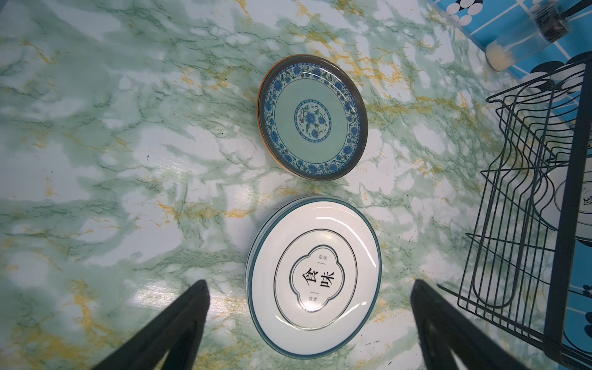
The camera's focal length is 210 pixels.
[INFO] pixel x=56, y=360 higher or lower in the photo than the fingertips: lower
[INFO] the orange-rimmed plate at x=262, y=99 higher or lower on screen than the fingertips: higher
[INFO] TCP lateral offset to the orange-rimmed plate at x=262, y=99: 4.9 cm left
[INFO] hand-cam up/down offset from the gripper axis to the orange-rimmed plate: 5.2 cm up
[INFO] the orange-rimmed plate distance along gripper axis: 18.3 cm
